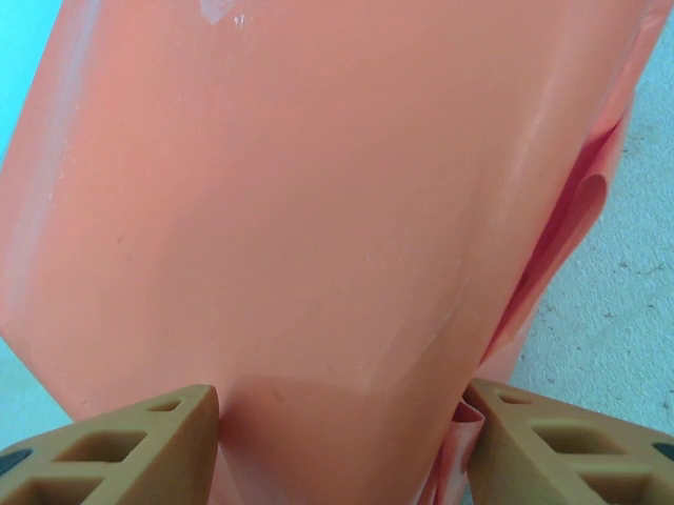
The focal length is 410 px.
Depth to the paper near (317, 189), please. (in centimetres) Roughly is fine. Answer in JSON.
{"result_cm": 8}
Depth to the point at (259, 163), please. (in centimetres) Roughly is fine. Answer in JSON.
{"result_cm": 9}
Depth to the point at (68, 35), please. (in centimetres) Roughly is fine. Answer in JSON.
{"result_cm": 15}
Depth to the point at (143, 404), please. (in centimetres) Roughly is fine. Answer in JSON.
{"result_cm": 8}
